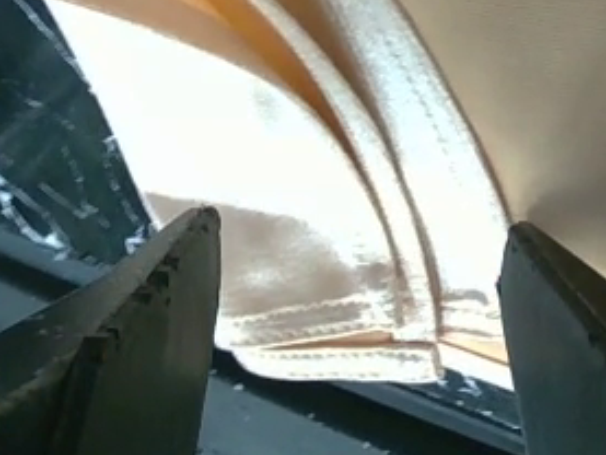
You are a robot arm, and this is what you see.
Would you say the point at x=16, y=103 sits under 0.41 meters away from the camera?
A. No
B. Yes
B. Yes
I want to know how far the point at x=576, y=1 is from the camera.
A. 0.05 meters
B. 0.11 meters
B. 0.11 meters
From the camera, how far is the point at x=316, y=355?
A. 0.92 meters
B. 0.19 meters
C. 0.42 meters
D. 1.99 meters
B. 0.19 meters
how far away is the point at x=44, y=171 from the camera in this shot
A. 0.39 meters
B. 0.25 meters
C. 0.61 meters
D. 0.16 meters
B. 0.25 meters
What's the depth of the point at x=307, y=355 in this frame?
A. 0.20 meters
B. 0.31 meters
A. 0.20 meters
Estimate how far from the lens the point at x=445, y=322 is.
A. 0.18 meters
B. 0.35 meters
C. 0.69 meters
A. 0.18 meters
Estimate the camera's range to the point at x=390, y=42.
A. 0.07 meters
B. 0.24 meters
C. 0.13 meters
C. 0.13 meters
